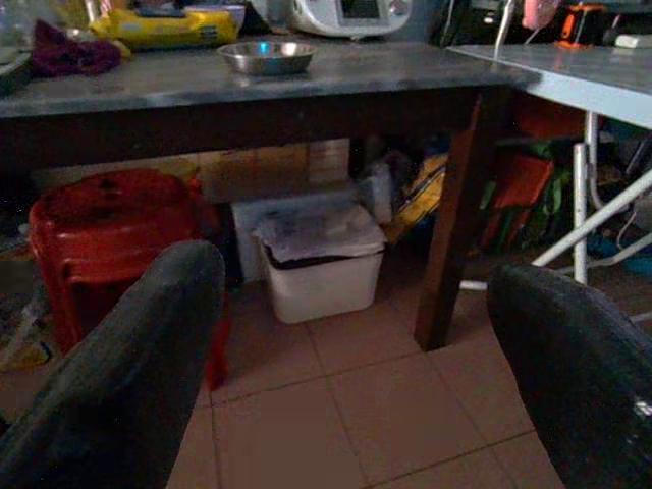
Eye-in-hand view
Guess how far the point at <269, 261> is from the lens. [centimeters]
The distance between the lens and the point at <269, 261> is 104.4 cm.

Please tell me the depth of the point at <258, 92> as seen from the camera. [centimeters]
Seen from the camera, the point at <258, 92> lies at a depth of 56.1 cm.

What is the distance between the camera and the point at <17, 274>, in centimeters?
Looking through the camera, the point at <17, 274> is about 92.8 cm away.

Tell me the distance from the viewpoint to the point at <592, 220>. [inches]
From where the picture was taken, the point at <592, 220> is about 33.7 in away.

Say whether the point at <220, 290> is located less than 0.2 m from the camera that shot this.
yes

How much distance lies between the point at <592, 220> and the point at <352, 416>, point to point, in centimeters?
The point at <592, 220> and the point at <352, 416> sit about 67.5 cm from each other.

